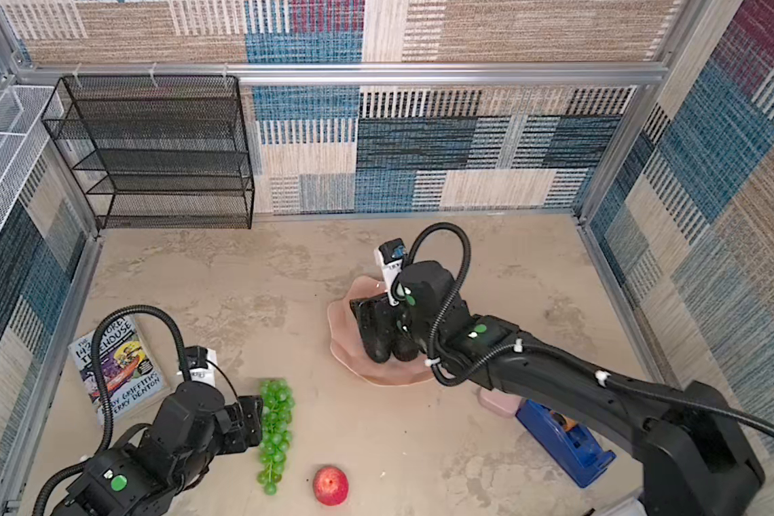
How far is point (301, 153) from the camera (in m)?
1.139
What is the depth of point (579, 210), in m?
1.256
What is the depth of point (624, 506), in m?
0.558
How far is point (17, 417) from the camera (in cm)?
95.7
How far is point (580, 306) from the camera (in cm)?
106.7
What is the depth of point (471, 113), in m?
1.074
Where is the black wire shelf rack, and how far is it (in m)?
(148, 152), 1.129 m
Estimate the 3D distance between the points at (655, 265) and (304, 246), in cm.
72.6
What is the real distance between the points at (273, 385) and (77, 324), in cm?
45.6
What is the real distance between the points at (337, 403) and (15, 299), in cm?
63.0
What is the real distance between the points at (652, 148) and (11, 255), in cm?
125.5
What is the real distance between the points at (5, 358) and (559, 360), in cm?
90.4
